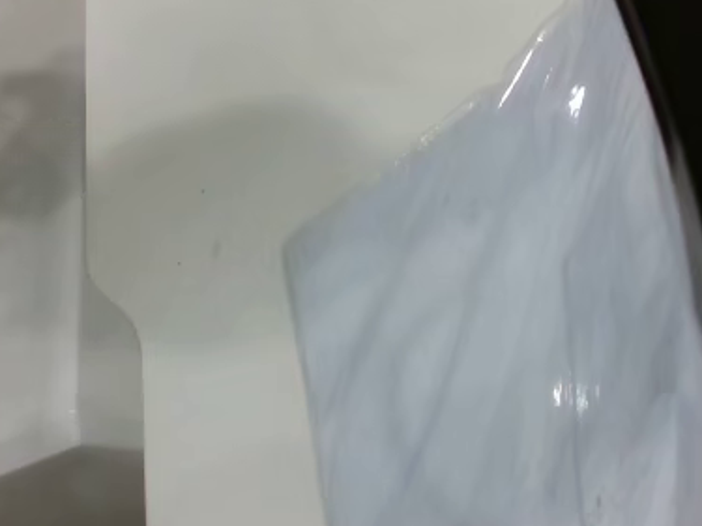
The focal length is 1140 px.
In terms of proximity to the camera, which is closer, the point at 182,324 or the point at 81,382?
the point at 182,324

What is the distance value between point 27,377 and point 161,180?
0.54m

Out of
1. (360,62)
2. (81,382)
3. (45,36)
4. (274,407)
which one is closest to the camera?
(274,407)

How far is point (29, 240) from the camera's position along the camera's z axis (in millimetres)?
1074

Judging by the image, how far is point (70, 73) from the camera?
1.23 meters

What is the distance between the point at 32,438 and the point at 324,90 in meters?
0.56

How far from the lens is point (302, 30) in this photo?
1.606 ft

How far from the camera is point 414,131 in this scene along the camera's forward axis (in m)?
0.42

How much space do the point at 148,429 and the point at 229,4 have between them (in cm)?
22.2

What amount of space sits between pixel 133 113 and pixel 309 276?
0.509 ft

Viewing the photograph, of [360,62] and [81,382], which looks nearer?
[360,62]

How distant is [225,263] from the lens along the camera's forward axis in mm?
426

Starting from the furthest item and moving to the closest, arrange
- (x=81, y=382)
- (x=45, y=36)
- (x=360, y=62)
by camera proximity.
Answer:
(x=45, y=36), (x=81, y=382), (x=360, y=62)

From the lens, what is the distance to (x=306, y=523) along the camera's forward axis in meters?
0.34

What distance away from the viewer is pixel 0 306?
3.391 feet

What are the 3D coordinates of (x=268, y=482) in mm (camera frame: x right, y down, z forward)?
(-26, 69, 357)

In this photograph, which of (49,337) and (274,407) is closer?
(274,407)

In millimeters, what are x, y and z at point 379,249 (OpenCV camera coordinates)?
(10, -4, 391)

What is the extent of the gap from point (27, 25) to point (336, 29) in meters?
0.95

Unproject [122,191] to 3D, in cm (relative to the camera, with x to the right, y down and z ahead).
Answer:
(-9.7, -3.0, 48.2)

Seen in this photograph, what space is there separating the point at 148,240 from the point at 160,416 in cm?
8.8

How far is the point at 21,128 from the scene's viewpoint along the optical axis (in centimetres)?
120.5

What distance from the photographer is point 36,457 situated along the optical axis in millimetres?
902
